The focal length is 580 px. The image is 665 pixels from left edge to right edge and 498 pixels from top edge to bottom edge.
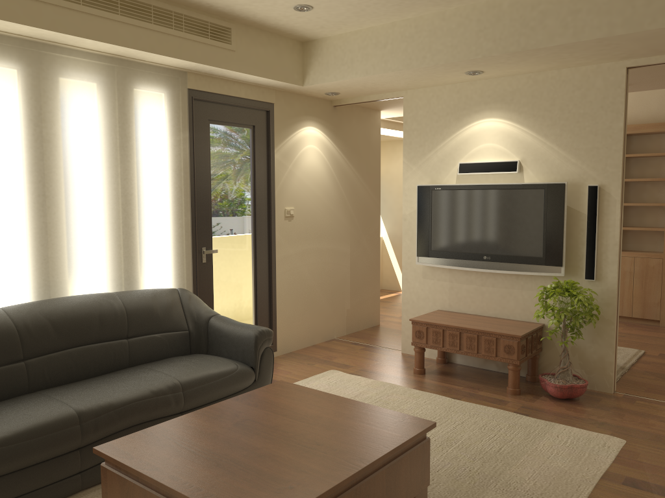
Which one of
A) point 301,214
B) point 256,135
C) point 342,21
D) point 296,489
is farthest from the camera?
point 301,214

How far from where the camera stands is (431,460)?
11.3ft

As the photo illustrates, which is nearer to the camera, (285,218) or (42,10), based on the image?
(42,10)

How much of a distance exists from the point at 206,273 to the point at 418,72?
248 centimetres

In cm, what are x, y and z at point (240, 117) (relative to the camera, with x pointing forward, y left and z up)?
(520, 83, 119)

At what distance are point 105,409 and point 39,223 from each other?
1437 mm

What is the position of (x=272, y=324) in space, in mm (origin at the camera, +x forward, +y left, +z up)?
(5632, 587, -740)

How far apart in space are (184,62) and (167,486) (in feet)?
10.6

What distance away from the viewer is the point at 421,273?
18.4 ft

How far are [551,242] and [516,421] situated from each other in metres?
1.51

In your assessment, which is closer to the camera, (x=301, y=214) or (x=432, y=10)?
(x=432, y=10)

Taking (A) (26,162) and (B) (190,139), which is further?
(B) (190,139)

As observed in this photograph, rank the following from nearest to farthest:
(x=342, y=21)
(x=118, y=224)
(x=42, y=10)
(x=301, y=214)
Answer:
(x=42, y=10) < (x=118, y=224) < (x=342, y=21) < (x=301, y=214)

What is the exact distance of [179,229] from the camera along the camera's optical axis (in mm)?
4701

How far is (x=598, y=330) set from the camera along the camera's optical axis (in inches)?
182

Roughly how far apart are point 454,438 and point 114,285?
265 centimetres

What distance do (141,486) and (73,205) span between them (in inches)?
91.5

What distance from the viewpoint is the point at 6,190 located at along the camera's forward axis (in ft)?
12.0

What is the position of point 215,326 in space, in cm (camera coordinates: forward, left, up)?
(430, 88, -58)

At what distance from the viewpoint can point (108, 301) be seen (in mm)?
3891

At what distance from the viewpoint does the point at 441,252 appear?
533 centimetres

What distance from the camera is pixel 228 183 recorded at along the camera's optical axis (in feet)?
17.0

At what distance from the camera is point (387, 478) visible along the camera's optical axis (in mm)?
2509
